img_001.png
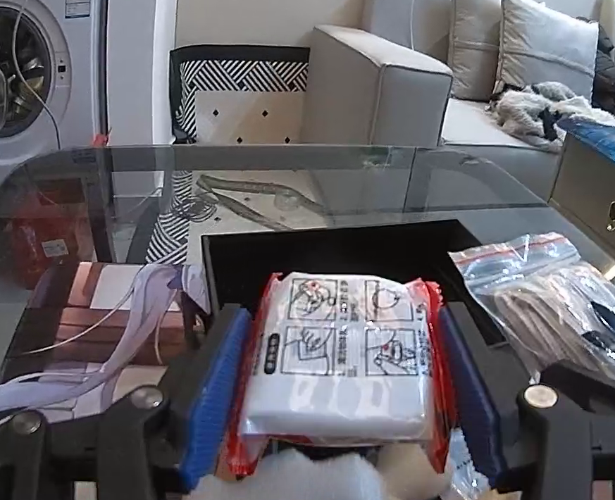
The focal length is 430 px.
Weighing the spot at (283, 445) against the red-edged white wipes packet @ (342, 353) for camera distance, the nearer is the red-edged white wipes packet @ (342, 353).
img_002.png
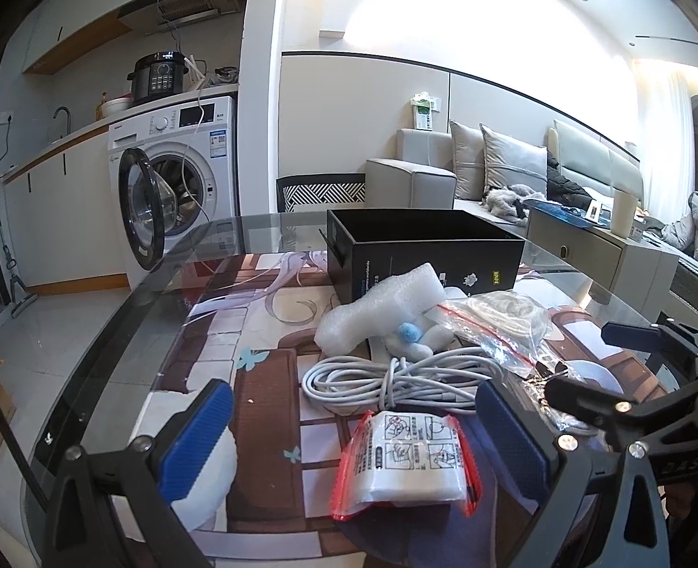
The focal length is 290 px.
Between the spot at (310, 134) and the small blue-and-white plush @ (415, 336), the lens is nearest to the small blue-and-white plush @ (415, 336).
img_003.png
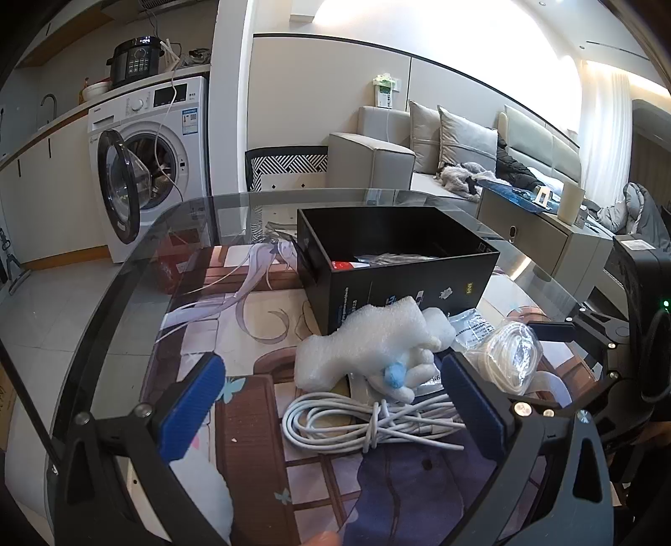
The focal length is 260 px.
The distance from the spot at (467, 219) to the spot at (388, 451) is 531 mm.
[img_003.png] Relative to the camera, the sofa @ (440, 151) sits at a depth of 1279 mm.
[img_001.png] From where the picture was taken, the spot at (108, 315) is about 286 mm away.
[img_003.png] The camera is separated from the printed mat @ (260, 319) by 228 mm.
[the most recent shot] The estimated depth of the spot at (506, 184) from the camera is 1115 mm.
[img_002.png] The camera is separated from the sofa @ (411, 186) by 981 mm.
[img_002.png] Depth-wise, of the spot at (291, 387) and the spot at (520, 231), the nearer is the spot at (291, 387).
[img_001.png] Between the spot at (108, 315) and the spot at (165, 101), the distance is 1189 mm.
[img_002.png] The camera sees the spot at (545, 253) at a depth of 455 mm.
